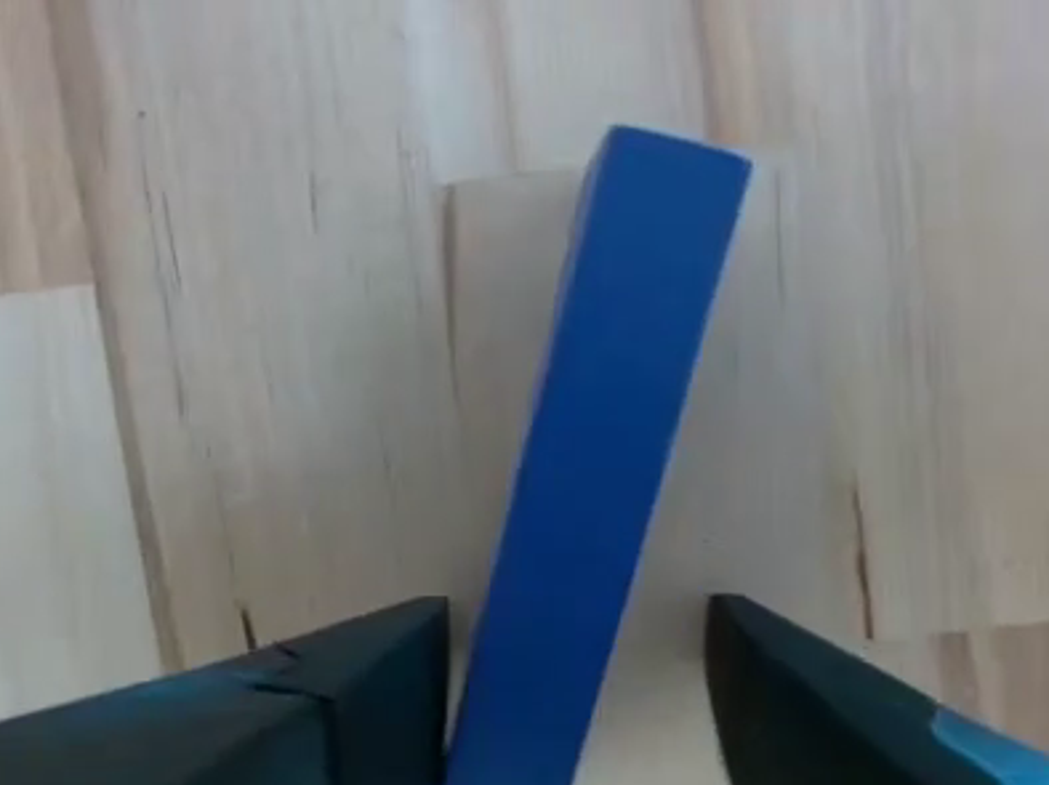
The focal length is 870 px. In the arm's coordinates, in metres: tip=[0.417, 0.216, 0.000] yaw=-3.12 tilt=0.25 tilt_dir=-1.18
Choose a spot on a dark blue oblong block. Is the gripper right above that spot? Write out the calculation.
Dark blue oblong block: pixel (589, 480)
Spot straight below the gripper: (578, 638)
Error right in the picture ~ 0.001 m
Error up in the picture ~ 0.022 m
Picture right, in the arm's axes = (cos(yaw), sin(yaw)) = (cos(-3.12), sin(-3.12)) = (-1.000, -0.022)
Picture up, in the arm's axes = (-sin(yaw), cos(yaw)) = (0.022, -1.000)
Move = error right * picture right + error up * picture up = 0.001 * (-1.000, -0.022) + 0.022 * (0.022, -1.000) = (-0.001, -0.022) m
Target = tip + move = (0.417, 0.216) + (-0.001, -0.022) = (0.416, 0.194) m
Distance to move = sqrt((-0.001)**2 + (-0.022)**2) = 0.022 m
Lined up (within 0.02 m)? 0.022 >= 0.02, so no
